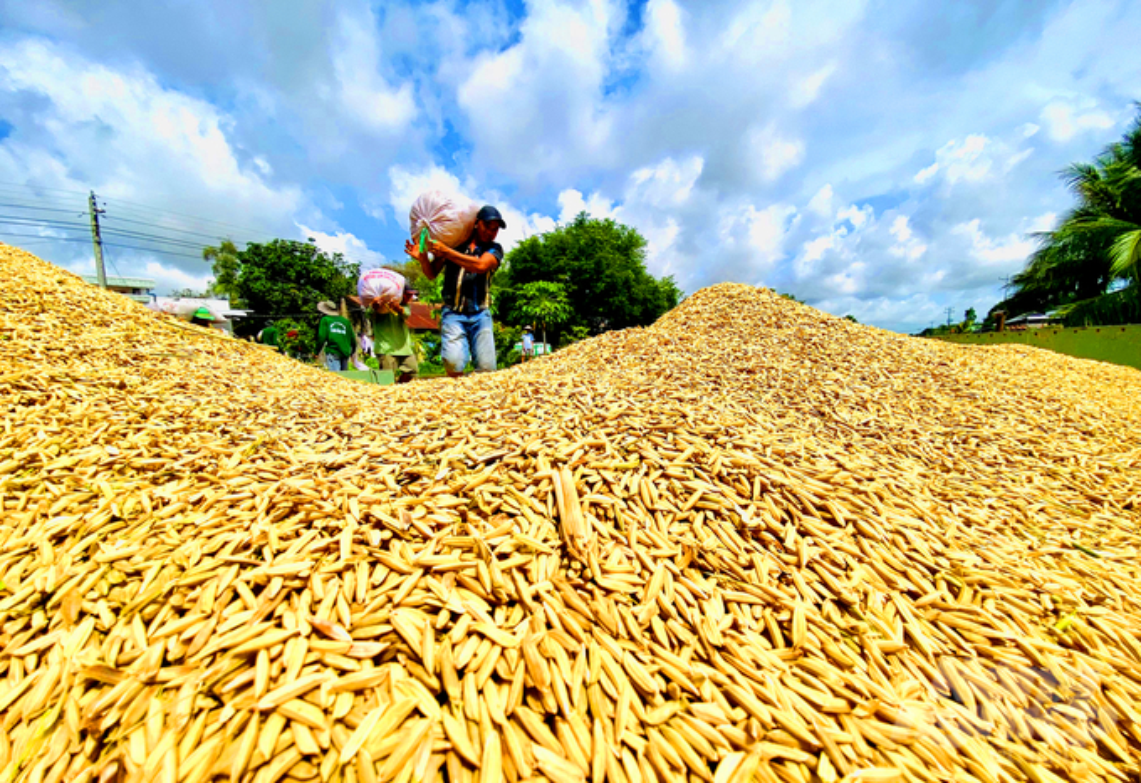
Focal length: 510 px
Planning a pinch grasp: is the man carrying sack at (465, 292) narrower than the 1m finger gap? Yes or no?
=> Yes
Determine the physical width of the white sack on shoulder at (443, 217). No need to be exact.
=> 0.5m
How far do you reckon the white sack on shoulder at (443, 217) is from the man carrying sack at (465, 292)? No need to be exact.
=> 0.6m
